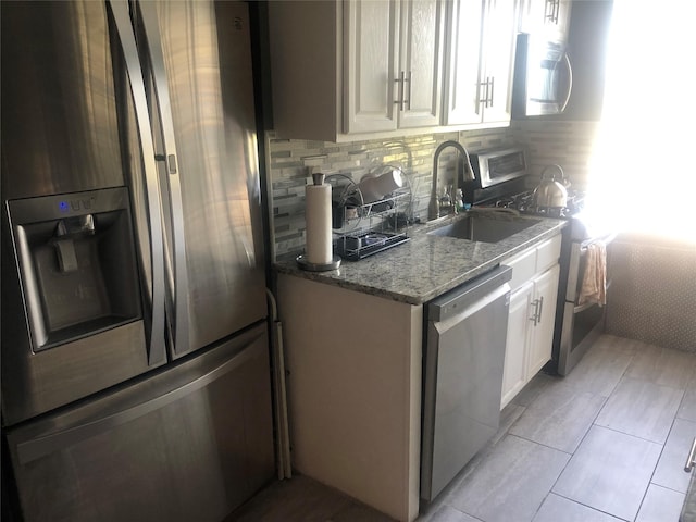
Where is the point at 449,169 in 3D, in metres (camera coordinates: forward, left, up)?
(3.24, -0.59, 0.53)

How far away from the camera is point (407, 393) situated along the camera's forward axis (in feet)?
6.33

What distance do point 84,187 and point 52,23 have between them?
0.39 meters

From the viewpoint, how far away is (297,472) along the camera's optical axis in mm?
2391

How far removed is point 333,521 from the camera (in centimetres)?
212

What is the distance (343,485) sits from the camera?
2.25 meters

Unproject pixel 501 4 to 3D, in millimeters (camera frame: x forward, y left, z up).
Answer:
(2631, -727, 1209)

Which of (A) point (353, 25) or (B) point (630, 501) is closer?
(A) point (353, 25)

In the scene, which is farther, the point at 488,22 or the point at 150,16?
the point at 488,22

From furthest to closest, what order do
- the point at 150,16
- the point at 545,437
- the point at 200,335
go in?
the point at 545,437 > the point at 200,335 > the point at 150,16

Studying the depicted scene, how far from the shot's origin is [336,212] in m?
2.33

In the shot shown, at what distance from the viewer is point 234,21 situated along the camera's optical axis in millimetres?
1771

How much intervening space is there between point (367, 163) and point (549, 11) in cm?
148

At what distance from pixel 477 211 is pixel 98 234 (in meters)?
2.19

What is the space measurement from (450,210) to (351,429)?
146 cm

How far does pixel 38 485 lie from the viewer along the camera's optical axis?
146cm

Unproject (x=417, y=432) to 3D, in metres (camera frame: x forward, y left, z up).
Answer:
(2.01, -0.25, -0.62)

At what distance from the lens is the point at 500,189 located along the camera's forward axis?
3512mm

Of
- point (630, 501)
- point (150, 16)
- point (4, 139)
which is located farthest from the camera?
point (630, 501)

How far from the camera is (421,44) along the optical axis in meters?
2.16

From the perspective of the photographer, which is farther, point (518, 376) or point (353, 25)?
point (518, 376)

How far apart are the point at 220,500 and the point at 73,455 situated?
2.22ft

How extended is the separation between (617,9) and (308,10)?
2.34 m
